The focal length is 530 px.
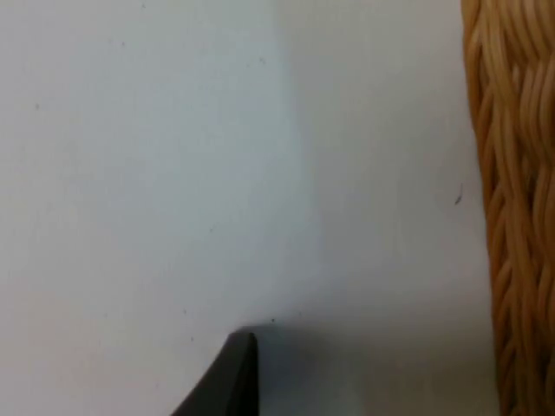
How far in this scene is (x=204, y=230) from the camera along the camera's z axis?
0.113 meters

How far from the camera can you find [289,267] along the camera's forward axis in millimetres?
121

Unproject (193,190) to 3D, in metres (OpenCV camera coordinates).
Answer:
(-0.018, -0.006, 0.111)

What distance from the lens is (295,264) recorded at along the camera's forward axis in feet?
0.397

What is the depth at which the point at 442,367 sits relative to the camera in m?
0.133

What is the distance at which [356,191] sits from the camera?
123mm

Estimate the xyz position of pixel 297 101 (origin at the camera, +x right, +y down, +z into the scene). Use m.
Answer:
(0.004, -0.025, 0.115)

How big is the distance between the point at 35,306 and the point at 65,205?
20 millimetres

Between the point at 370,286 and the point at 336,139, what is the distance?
3.6cm

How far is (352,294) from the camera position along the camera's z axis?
0.414ft

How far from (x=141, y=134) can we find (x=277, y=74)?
1.22 inches

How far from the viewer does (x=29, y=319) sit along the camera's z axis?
0.105m

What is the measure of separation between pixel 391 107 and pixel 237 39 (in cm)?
3.8

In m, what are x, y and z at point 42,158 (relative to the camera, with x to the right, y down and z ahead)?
(-0.046, -0.012, 0.103)

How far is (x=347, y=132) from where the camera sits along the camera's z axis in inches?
4.72

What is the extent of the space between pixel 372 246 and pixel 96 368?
6.6cm

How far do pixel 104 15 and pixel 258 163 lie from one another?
42mm

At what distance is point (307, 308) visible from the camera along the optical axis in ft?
0.404
